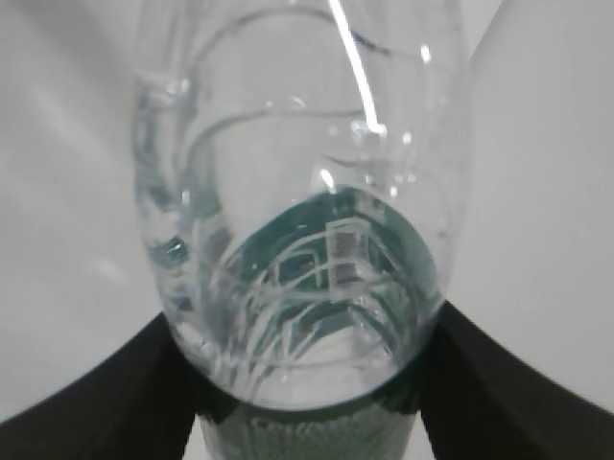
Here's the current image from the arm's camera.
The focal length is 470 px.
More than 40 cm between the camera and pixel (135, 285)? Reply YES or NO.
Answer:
NO
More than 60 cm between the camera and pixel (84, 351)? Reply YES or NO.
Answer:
NO
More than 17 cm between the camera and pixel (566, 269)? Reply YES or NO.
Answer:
YES
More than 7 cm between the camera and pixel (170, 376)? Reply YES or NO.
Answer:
YES
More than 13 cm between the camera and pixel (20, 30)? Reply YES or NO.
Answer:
YES
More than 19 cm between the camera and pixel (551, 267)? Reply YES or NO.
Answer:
YES
